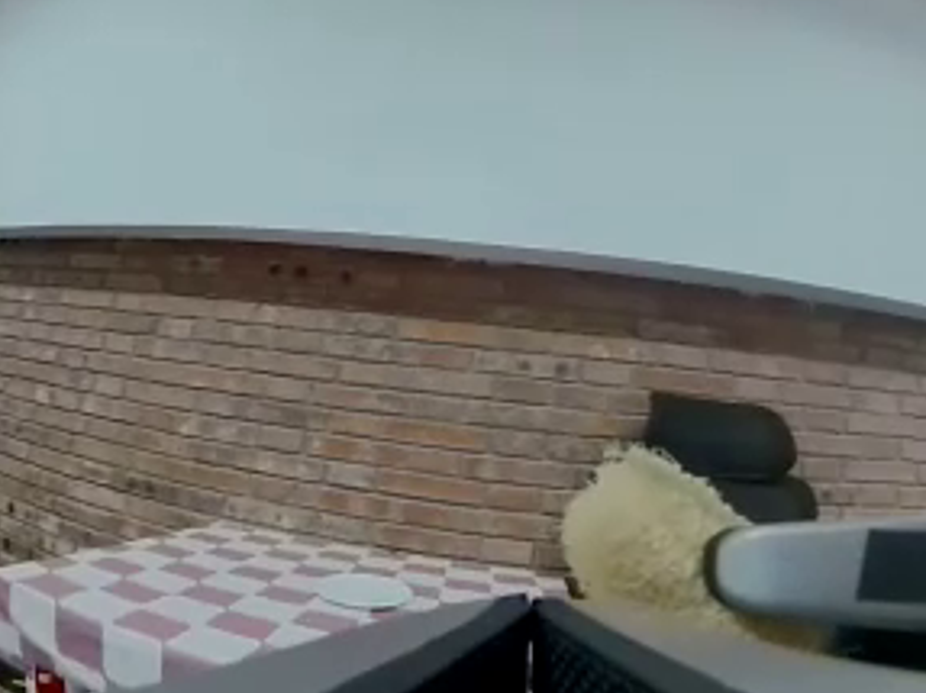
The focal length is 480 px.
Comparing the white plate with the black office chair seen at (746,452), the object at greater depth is the black office chair.
